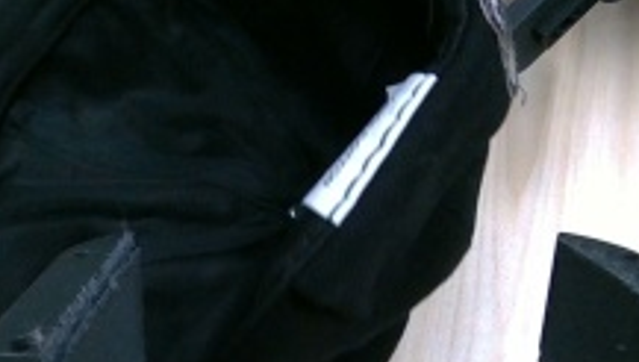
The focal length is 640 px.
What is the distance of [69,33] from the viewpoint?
0.244 metres

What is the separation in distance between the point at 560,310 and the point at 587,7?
15.4 cm

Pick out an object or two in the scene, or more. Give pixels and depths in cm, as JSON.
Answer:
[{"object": "white sewn-in label", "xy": [369, 151], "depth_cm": 12.8}]

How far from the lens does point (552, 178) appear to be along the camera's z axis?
9.93 inches

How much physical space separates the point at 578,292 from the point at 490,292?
132mm

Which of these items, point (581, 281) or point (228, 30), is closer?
point (581, 281)

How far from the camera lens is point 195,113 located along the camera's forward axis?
0.811 ft

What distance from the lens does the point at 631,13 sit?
1.010 feet

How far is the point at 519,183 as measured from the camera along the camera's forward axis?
250mm

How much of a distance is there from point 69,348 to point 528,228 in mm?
199

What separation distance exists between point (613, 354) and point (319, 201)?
58mm

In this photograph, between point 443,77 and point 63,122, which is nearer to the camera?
point 443,77

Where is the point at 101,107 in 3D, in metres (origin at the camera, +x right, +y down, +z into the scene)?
(-0.085, -0.028, 0.247)

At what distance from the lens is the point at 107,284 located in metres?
0.083

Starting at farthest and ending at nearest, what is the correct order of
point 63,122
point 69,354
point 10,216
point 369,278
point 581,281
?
1. point 63,122
2. point 10,216
3. point 369,278
4. point 581,281
5. point 69,354

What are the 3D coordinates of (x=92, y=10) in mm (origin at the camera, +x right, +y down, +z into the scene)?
(-86, -64, 244)

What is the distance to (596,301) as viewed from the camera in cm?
9.0

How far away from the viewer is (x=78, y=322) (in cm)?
7.4
